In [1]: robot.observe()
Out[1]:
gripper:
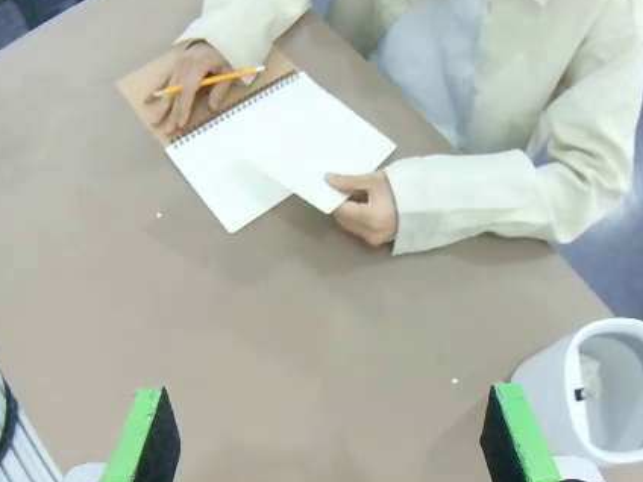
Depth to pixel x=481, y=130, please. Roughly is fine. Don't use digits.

Sixty-six centimetres

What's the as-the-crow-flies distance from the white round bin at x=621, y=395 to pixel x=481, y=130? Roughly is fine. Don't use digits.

Thirty-six centimetres

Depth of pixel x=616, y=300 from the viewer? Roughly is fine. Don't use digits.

One hundred fifty-eight centimetres

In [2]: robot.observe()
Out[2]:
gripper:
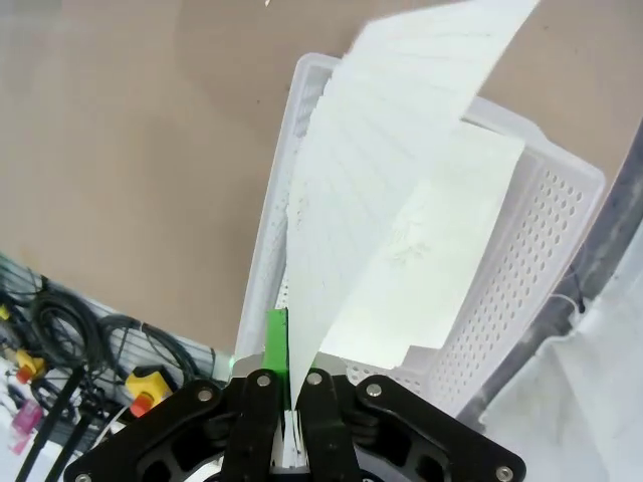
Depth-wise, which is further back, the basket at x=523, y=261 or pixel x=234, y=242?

Pixel x=234, y=242

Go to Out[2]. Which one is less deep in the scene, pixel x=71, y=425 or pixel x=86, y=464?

Pixel x=86, y=464

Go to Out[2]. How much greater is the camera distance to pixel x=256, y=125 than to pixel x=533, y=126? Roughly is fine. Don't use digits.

Nine centimetres

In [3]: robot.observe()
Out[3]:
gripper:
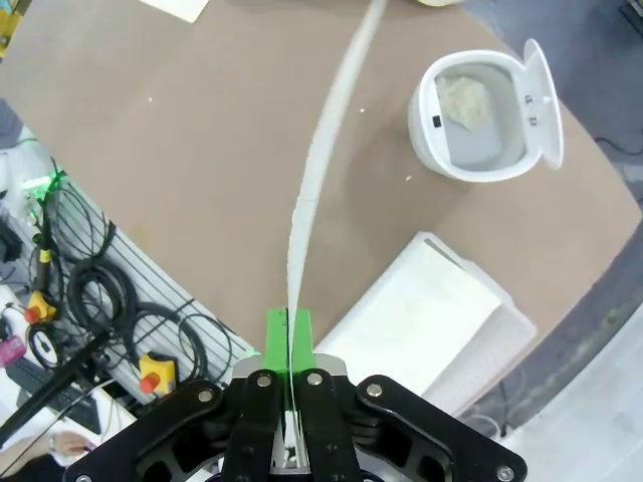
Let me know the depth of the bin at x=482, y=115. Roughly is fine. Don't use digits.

Forty-two centimetres

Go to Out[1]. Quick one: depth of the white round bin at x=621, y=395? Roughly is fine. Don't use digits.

Fifty-one centimetres

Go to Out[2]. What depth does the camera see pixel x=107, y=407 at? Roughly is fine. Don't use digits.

Seventy centimetres

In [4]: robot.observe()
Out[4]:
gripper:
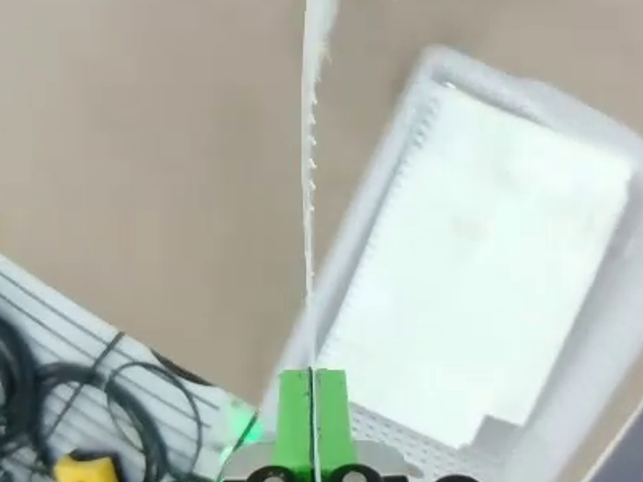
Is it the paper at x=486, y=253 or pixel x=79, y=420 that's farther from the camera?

Pixel x=79, y=420

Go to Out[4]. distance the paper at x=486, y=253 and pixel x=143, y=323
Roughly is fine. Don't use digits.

Thirty centimetres

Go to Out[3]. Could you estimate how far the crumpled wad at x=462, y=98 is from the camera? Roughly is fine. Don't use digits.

Forty-one centimetres

